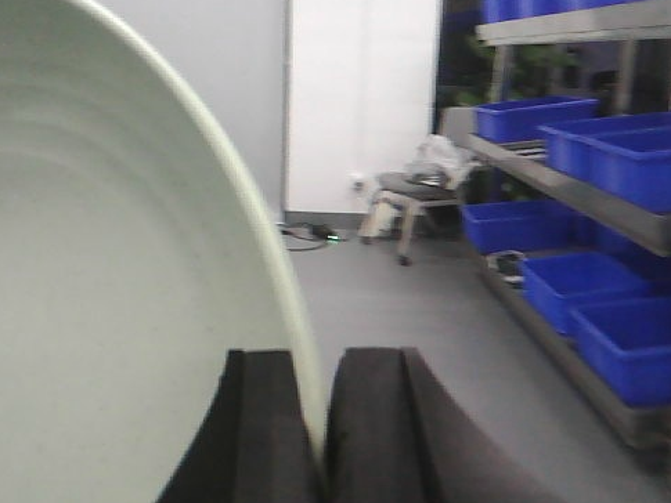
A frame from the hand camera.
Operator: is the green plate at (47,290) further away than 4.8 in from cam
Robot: yes
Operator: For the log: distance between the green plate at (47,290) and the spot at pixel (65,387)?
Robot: about 0.9 in
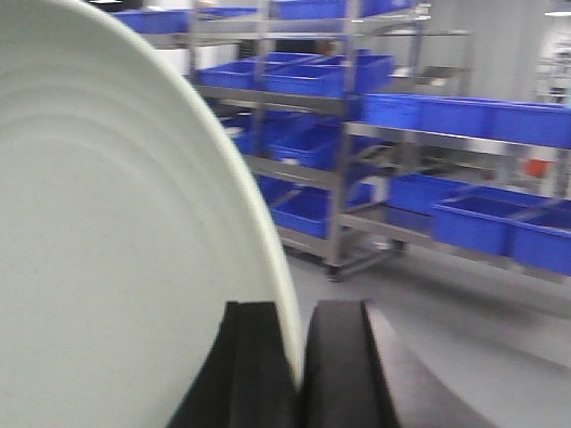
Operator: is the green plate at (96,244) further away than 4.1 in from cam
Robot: yes
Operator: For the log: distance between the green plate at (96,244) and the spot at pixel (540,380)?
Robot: about 86.3 in
